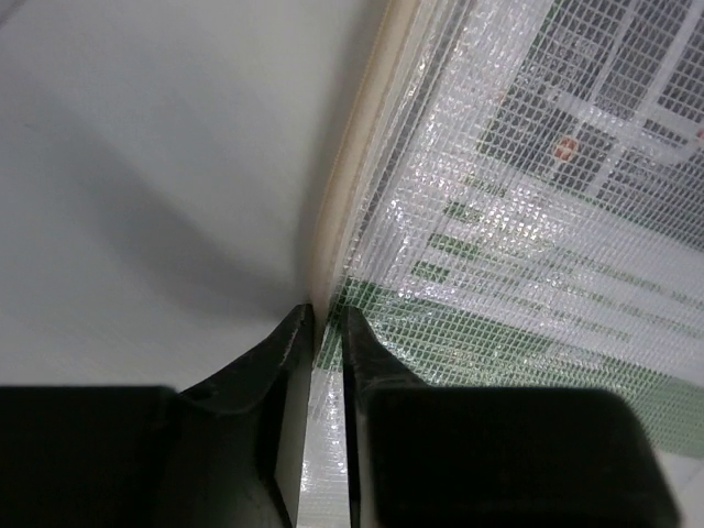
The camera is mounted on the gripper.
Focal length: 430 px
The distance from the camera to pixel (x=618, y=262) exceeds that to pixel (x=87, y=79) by 43 millimeters.
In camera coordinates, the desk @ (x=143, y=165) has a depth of 120 millimeters.
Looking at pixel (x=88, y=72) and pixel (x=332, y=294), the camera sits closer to pixel (x=88, y=72).
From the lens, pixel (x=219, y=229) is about 131 millimeters away.
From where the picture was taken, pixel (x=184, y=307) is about 141 millimeters away.
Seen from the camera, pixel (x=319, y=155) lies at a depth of 126 millimeters.
